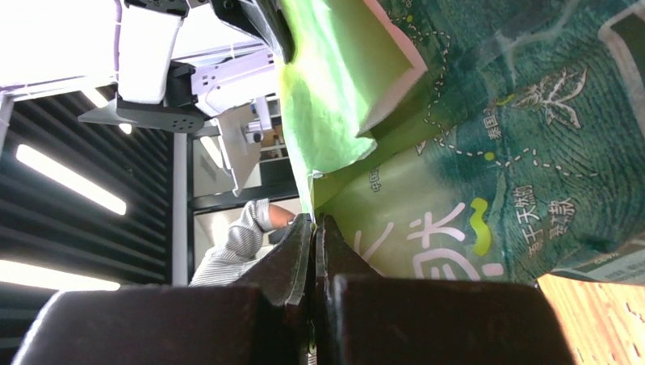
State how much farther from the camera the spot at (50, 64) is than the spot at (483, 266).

59 cm

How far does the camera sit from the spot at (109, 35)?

72 cm

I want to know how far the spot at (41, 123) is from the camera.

215 cm

